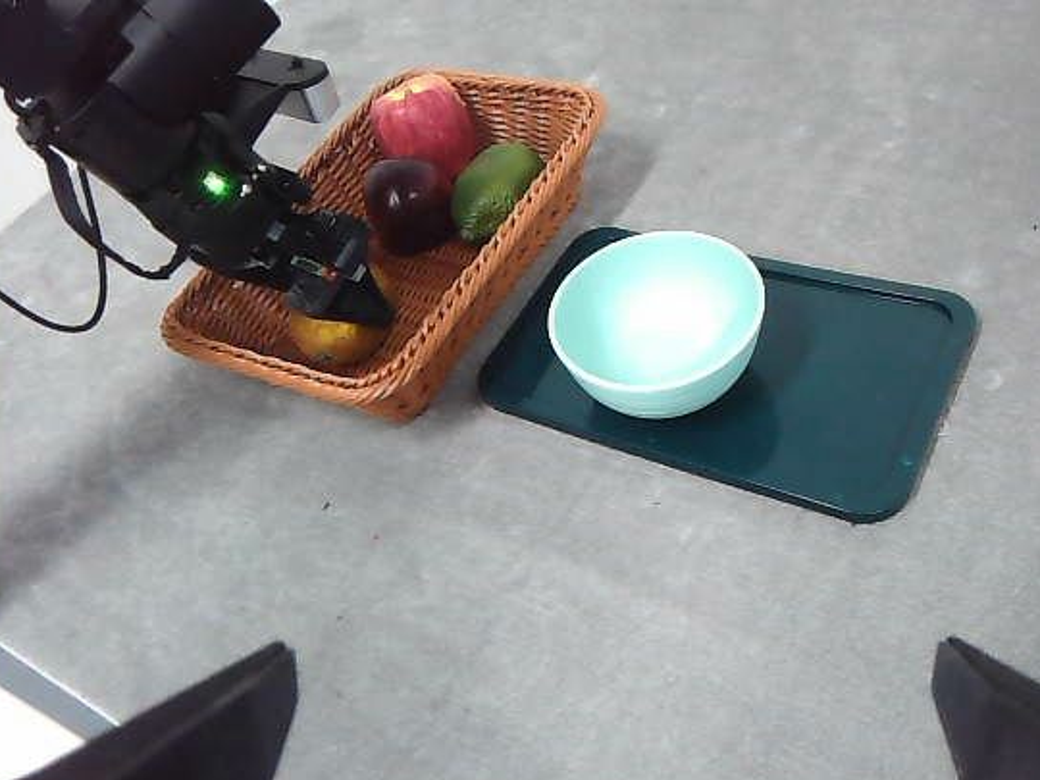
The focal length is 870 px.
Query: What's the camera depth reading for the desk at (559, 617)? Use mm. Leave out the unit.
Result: 438
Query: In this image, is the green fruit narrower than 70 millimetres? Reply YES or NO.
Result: YES
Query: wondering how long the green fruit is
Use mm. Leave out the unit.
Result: 74
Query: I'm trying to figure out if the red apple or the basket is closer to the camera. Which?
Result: basket
